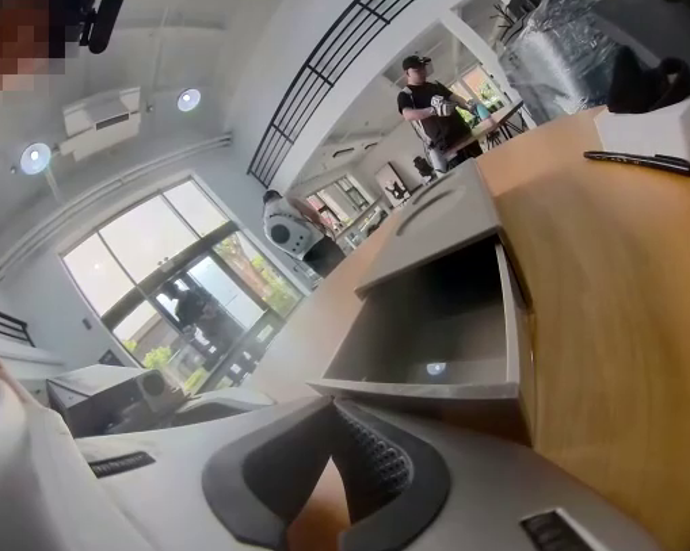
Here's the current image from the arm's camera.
Can you tell how far pixel (286, 102) is from the camera?
approximately 12.8 ft

camera to pixel (271, 169) distance pls
approximately 17.3 ft

Estimate, in the real 3D scene, the distance from pixel (281, 110) to pixel (293, 175).
approximately 5.5 ft

depth from camera for pixel (293, 175)
approximately 16.7 ft

Now find how far pixel (214, 213) is from pixel (213, 247).
approximately 3.5 ft

Which one is closer up, pixel (354, 225) or pixel (214, 213)?
pixel (354, 225)

Distance between pixel (271, 169) and pixel (354, 225) please
approximately 14.2 ft

